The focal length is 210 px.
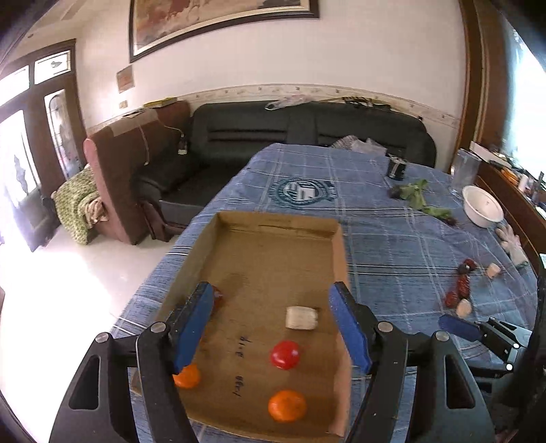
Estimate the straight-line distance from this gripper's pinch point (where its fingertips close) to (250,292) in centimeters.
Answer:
14.4

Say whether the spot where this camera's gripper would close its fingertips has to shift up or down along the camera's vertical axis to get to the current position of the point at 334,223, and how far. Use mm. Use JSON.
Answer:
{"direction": "up", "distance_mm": 44}

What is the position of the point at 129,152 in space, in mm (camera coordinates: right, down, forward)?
(-948, -510, 1095)

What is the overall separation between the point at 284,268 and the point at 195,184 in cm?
117.2

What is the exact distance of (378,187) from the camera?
480 millimetres

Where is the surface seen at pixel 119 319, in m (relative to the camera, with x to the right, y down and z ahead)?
(-0.212, 0.126, 0.216)

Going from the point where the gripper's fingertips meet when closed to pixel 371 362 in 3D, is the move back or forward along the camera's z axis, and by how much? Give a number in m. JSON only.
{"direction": "back", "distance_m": 0.074}

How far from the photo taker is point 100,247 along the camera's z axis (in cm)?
139.0

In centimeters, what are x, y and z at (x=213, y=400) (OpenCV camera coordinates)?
(-6.0, 17.4, 15.4)

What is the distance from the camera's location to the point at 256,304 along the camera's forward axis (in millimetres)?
249

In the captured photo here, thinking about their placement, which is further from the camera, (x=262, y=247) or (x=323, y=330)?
(x=262, y=247)

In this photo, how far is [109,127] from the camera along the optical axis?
0.907 m

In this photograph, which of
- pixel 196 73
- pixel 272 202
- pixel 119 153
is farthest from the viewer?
pixel 196 73

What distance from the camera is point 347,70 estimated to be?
1.128 meters

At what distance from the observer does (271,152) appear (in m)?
0.640

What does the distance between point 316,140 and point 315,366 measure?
131.5cm

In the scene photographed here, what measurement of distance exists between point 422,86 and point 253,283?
1.780 meters

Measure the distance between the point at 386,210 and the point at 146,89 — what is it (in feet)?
7.756

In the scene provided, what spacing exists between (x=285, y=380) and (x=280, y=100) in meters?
1.512

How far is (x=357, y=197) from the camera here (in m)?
0.442

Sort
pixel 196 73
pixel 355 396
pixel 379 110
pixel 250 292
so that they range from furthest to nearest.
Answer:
pixel 196 73 > pixel 379 110 > pixel 250 292 > pixel 355 396

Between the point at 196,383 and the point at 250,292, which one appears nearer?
the point at 196,383

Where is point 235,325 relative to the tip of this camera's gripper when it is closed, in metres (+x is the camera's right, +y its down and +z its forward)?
(-0.042, 0.079, 0.096)

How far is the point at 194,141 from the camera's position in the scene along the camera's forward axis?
4.770 ft

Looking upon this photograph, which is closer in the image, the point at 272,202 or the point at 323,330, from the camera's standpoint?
the point at 323,330

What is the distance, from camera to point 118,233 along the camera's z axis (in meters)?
1.343

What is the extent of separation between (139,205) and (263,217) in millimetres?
1372
